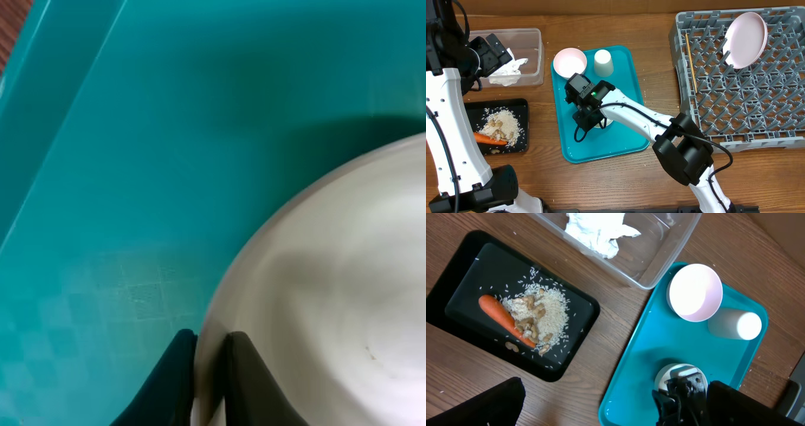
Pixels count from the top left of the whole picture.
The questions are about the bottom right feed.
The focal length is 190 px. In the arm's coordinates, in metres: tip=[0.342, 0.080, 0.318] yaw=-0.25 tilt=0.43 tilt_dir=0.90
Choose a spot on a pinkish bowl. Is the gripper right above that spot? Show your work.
Pinkish bowl: pixel (695, 292)
Where the gripper would land: (588, 326)
Error right in the picture: about 0.238 m
Error up in the picture: about 0.077 m
Picture right, in the arm's axes = (cos(yaw), sin(yaw)) = (cos(-0.25), sin(-0.25)) = (0.969, -0.247)
Picture up, in the arm's axes = (-sin(yaw), cos(yaw)) = (0.247, 0.969)
Move = error right * picture right + error up * picture up = 0.238 * (0.969, -0.247) + 0.077 * (0.247, 0.969) = (0.250, 0.016) m
Goal = tip + move = (0.342, 0.080) + (0.250, 0.016) = (0.592, 0.096) m
Distance to move = sqrt(0.250^2 + 0.016^2) = 0.251 m
Lined up (within 0.02 m)? 0.251 >= 0.02, so no
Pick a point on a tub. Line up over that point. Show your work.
Tub: pixel (663, 254)
Where the gripper would land: (588, 326)
Error right in the picture: about 0.145 m
Error up in the picture: about 0.148 m
Picture right, in the arm's axes = (cos(yaw), sin(yaw)) = (cos(-0.25), sin(-0.25)) = (0.969, -0.247)
Picture up, in the arm's axes = (-sin(yaw), cos(yaw)) = (0.247, 0.969)
Move = error right * picture right + error up * picture up = 0.145 * (0.969, -0.247) + 0.148 * (0.247, 0.969) = (0.177, 0.108) m
Goal = tip + move = (0.342, 0.080) + (0.177, 0.108) = (0.519, 0.188) m
Distance to move = sqrt(0.177^2 + 0.108^2) = 0.207 m
Lined up before the move (within 0.02 m)? 0.207 >= 0.02, so no
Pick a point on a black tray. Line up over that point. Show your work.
Black tray: pixel (461, 266)
Where the gripper would land: (588, 326)
Error right in the picture: about -0.237 m
Error up in the picture: about 0.114 m
Picture right, in the arm's axes = (cos(yaw), sin(yaw)) = (cos(-0.25), sin(-0.25)) = (0.969, -0.247)
Picture up, in the arm's axes = (-sin(yaw), cos(yaw)) = (0.247, 0.969)
Move = error right * picture right + error up * picture up = -0.237 * (0.969, -0.247) + 0.114 * (0.247, 0.969) = (-0.201, 0.169) m
Goal = tip + move = (0.342, 0.080) + (-0.201, 0.169) = (0.141, 0.249) m
Distance to move = sqrt((-0.201)^2 + 0.169^2) = 0.263 m
Lined up before the move (within 0.02 m)? 0.263 >= 0.02, so no
